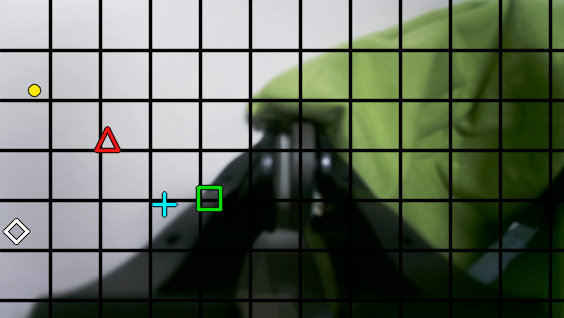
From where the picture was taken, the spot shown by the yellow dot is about 7.8 cm away.
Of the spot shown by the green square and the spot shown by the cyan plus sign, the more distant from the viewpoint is the spot shown by the cyan plus sign.
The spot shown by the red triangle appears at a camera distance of 8.8 cm.
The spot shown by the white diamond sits 8.7 cm from the camera.
